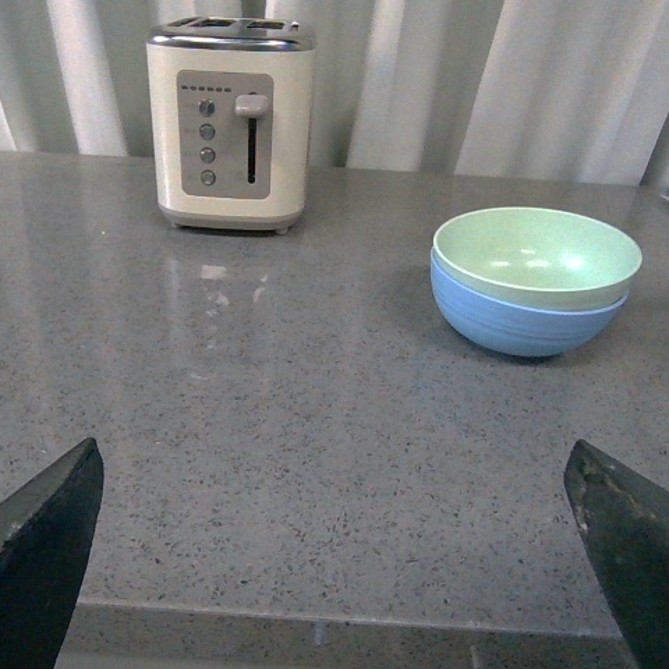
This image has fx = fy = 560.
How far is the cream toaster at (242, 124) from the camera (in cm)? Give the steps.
Real size ≈ 14.2 cm
Edge pixels: (153, 120), (310, 128)
Apparent size = √((310 - 153)² + (128 - 120)²) = 157 px
Distance from the camera = focal length × real size / apparent size = 560 × 14.2 / 157 = 50.6 cm
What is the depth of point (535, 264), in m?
0.442
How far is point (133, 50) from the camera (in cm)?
72.8
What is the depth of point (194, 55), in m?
0.461
